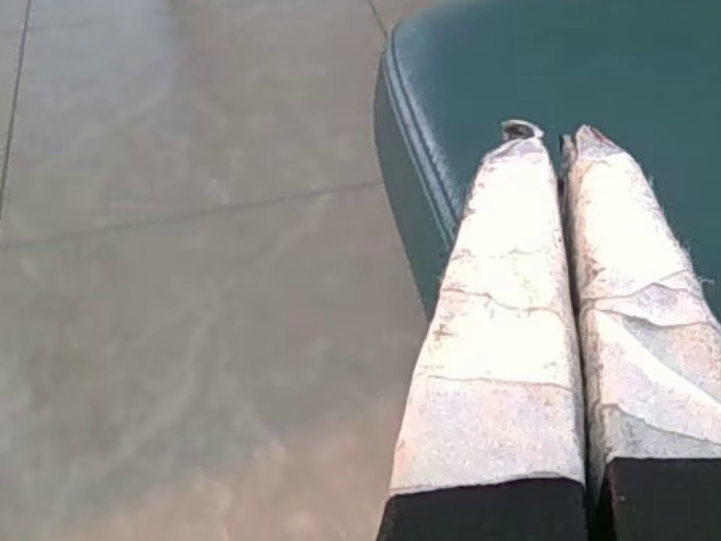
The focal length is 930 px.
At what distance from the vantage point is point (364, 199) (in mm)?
1304

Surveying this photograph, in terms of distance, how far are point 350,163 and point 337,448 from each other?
1.712ft

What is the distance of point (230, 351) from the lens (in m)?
1.097

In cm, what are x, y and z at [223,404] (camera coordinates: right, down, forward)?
(-14.3, 14.4, 103.9)

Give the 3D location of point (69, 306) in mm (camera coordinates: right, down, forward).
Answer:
(-344, 41, 1166)

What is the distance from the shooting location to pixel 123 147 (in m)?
1.419

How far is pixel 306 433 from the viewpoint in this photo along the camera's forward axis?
1.002m

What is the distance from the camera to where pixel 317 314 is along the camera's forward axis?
113.6cm

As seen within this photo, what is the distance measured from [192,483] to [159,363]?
0.177m

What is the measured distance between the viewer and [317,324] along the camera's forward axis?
3.685 ft

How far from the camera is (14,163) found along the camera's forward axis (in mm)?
1400

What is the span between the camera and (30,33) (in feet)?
5.603

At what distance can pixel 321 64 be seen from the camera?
1603 mm

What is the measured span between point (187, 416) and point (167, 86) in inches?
27.98

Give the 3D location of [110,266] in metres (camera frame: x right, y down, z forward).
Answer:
(-0.310, -0.007, 1.218)

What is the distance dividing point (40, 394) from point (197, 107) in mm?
601
